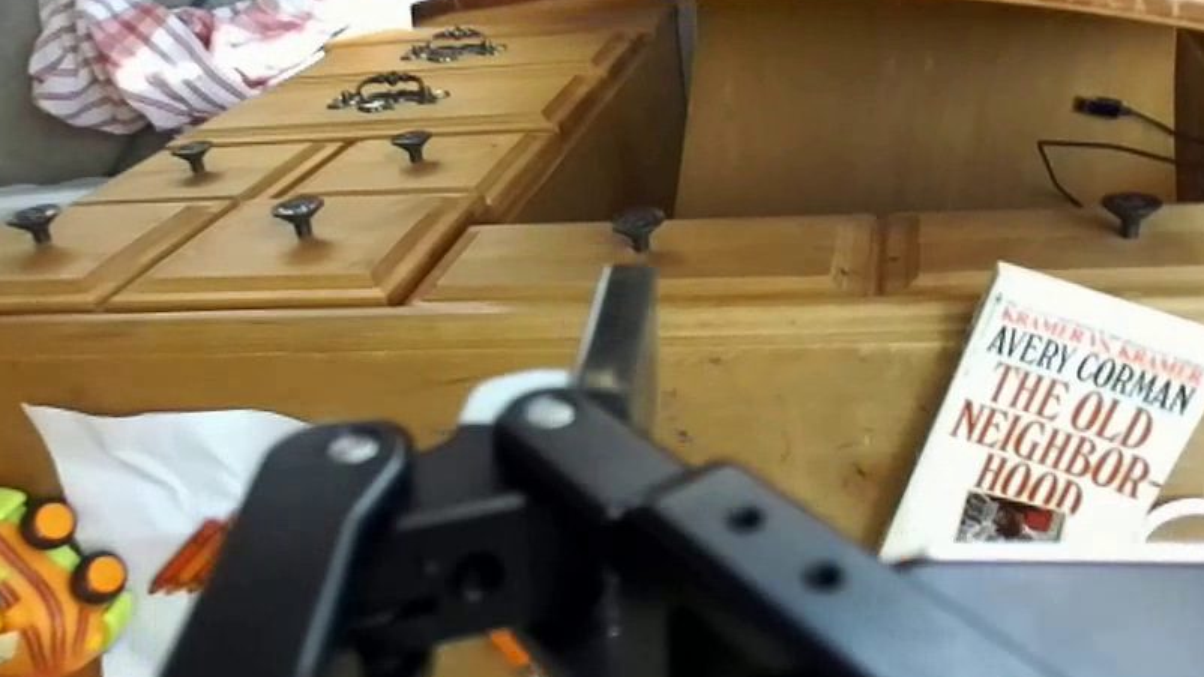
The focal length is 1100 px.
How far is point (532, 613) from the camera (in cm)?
11.5
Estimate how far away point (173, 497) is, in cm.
62.7
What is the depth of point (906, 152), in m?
0.855
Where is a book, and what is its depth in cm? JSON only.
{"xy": [1089, 373], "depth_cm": 49.1}
